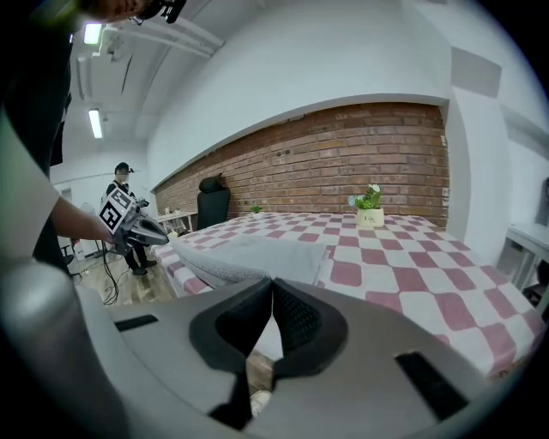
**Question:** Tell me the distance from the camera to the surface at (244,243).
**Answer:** 459 millimetres

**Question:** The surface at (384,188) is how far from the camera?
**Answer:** 620 millimetres

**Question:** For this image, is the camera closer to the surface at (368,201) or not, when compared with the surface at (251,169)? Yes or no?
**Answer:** Yes

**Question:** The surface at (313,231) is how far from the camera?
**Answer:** 531 millimetres

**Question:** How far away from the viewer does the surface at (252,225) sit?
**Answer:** 716 millimetres

